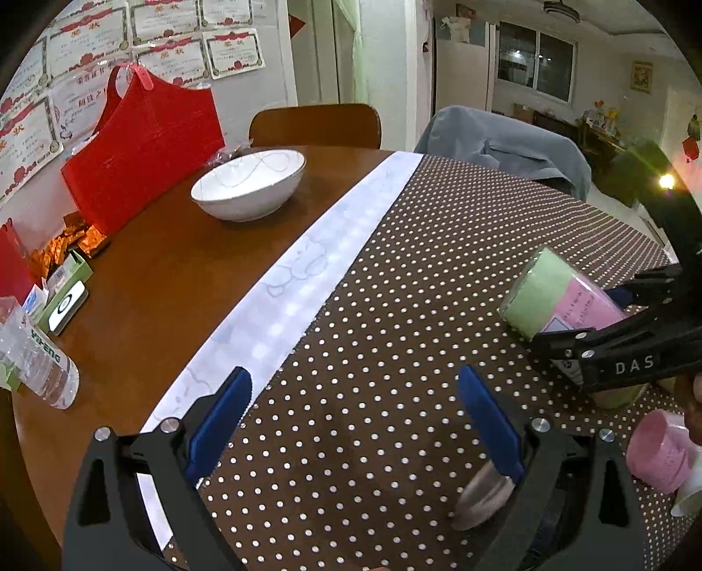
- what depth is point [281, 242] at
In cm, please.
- Close to 29.7 cm.
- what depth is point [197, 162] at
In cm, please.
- Close to 52.6 cm.
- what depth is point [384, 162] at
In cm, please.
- Close to 43.7 cm.
